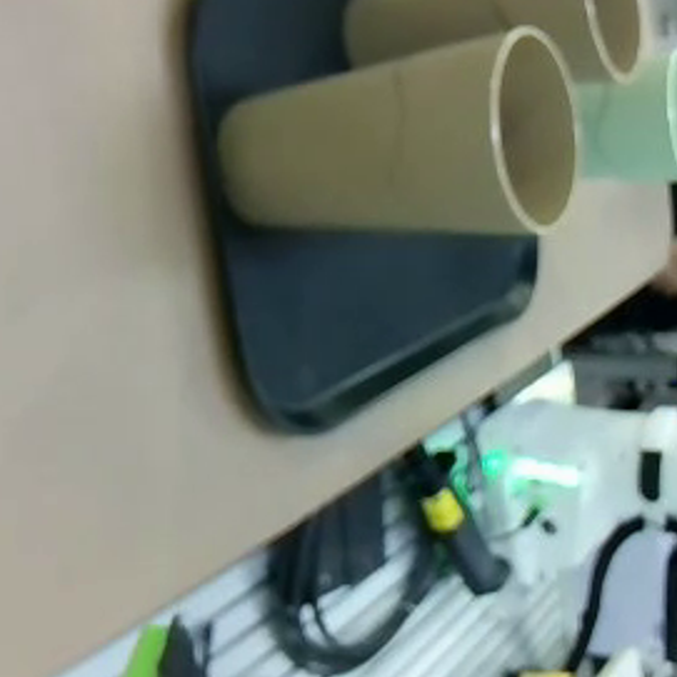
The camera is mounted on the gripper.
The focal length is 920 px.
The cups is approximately 74 mm in width.
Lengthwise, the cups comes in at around 170 mm.
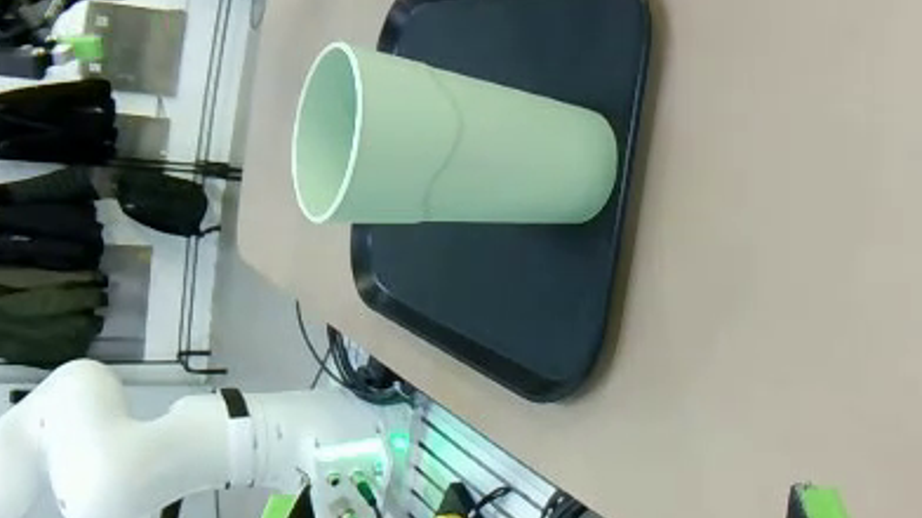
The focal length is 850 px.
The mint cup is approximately 74 mm in width.
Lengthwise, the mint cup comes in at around 171 mm.
